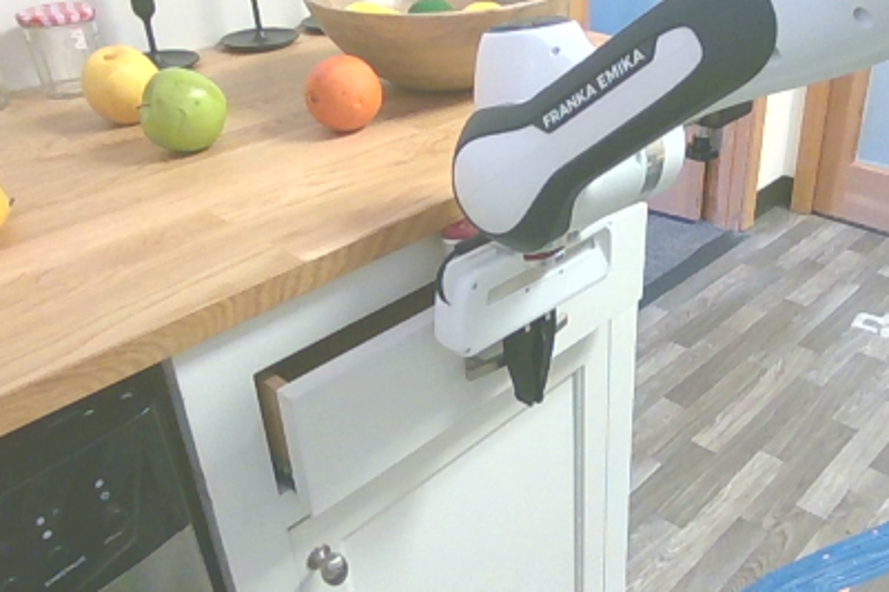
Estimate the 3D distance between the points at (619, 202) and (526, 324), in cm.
20.1
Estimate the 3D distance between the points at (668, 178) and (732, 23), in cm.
19.9
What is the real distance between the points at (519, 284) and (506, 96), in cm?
16.5
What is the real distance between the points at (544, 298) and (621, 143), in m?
0.282
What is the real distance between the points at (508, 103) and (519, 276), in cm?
15.2
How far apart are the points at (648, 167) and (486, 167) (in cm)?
12.0
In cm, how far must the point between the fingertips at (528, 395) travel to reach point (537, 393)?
1.1
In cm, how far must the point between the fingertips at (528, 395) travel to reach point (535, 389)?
1.9
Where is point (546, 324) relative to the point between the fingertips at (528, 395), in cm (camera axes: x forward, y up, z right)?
-3.5, 6.9, 1.6
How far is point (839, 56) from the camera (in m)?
0.451
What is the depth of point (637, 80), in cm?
47.8
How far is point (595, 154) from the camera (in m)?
0.507
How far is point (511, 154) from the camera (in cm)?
54.1
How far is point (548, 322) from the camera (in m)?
0.786
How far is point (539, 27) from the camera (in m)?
0.634
